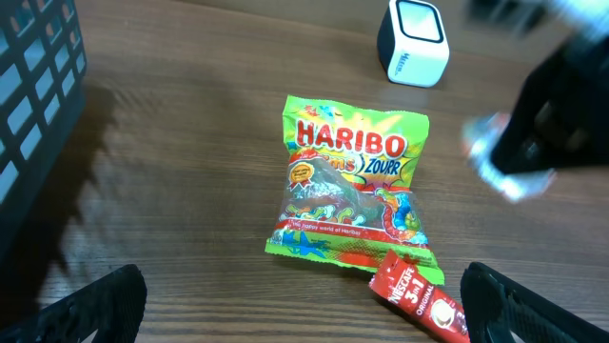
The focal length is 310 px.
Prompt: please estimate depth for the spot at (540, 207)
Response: 350 mm

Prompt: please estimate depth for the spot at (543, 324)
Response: 64 mm

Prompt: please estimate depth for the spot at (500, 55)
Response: 647 mm

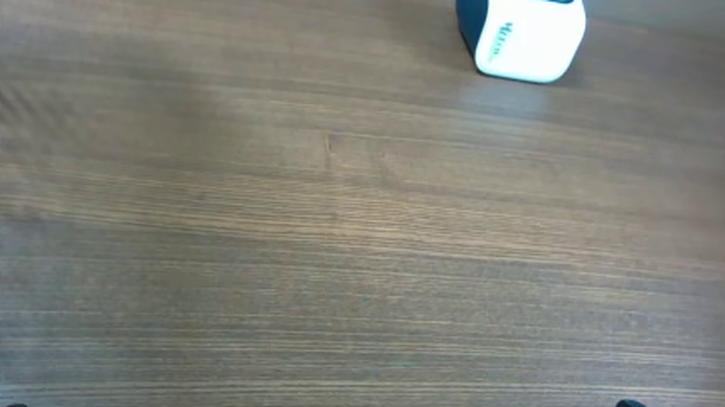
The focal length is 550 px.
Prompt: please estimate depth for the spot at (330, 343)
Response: 256 mm

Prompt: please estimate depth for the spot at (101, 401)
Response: 208 mm

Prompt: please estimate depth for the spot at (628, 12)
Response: 662 mm

